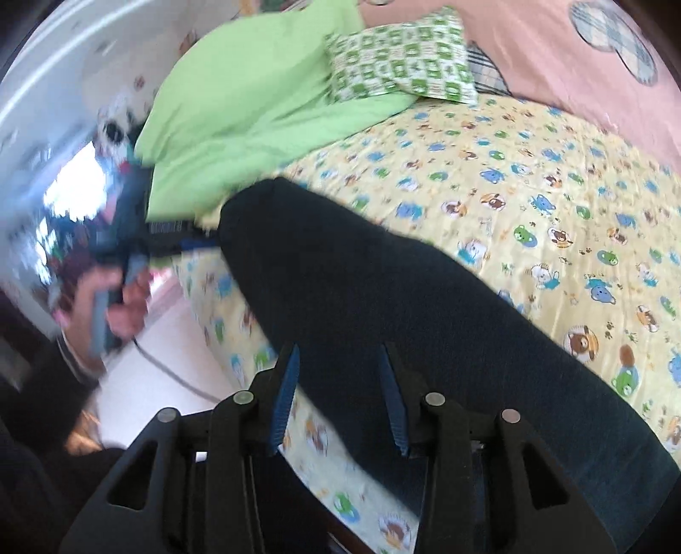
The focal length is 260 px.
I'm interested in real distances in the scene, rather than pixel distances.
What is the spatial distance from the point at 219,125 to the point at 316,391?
64.5 cm

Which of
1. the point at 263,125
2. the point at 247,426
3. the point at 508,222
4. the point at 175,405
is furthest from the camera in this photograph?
the point at 175,405

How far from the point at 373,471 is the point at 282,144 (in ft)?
1.678

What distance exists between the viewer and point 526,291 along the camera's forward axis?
0.180 meters

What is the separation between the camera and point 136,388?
1164mm

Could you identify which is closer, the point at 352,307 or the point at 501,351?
the point at 501,351

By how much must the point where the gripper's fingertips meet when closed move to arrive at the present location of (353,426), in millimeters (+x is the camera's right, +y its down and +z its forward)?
(9, 57, 22)

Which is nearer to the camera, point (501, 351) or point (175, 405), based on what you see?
point (501, 351)

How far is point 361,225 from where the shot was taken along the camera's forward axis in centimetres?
25.7

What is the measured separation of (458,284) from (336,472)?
0.163 meters

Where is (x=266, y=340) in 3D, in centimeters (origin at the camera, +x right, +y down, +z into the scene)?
(-6.3, 5.2, 21.9)

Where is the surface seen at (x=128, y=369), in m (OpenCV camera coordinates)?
(-1.437, 0.604, 1.279)

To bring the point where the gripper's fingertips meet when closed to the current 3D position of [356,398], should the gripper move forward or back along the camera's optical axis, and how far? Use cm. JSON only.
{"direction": "forward", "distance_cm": 3.0}

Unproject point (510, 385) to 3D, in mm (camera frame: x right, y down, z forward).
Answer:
(106, 64, 125)

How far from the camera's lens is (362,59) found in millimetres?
428

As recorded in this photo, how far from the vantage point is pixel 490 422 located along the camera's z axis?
6.8cm

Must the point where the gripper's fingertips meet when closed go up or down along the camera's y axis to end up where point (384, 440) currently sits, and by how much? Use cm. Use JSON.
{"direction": "down", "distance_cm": 5.9}

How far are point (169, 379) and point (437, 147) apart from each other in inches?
60.80

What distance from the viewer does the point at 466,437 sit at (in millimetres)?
57

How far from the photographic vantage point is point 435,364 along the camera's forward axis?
6.09 inches

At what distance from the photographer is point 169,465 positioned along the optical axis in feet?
0.148

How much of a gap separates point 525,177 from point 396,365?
1.093 ft

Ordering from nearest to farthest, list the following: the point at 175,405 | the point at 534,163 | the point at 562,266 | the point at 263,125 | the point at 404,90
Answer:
the point at 562,266
the point at 534,163
the point at 404,90
the point at 263,125
the point at 175,405

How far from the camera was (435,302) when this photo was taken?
0.181m

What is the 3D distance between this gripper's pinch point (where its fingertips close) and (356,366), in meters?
0.050

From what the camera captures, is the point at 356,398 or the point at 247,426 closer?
the point at 247,426
